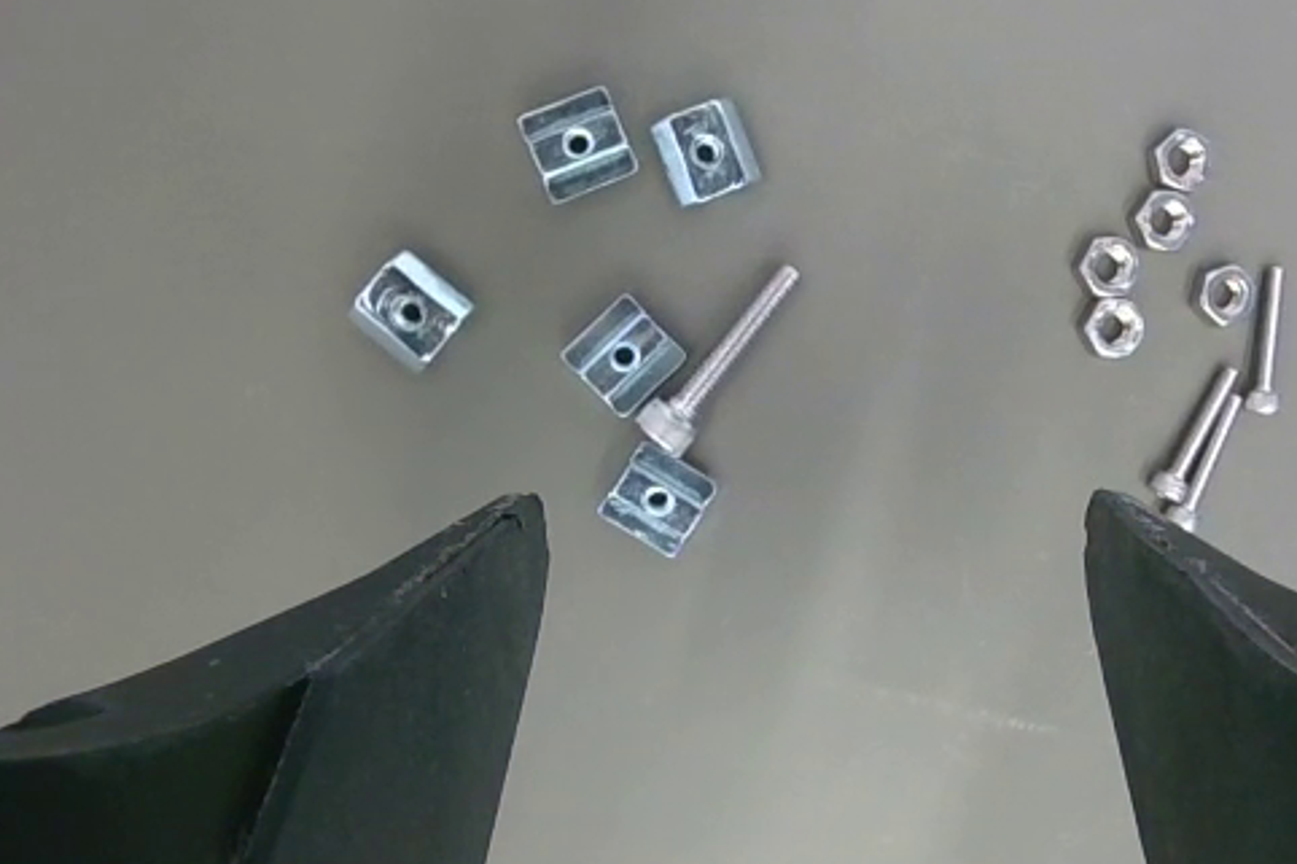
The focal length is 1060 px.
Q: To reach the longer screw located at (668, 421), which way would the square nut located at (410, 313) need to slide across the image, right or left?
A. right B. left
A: A
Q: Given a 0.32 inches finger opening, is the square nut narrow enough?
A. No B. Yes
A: A
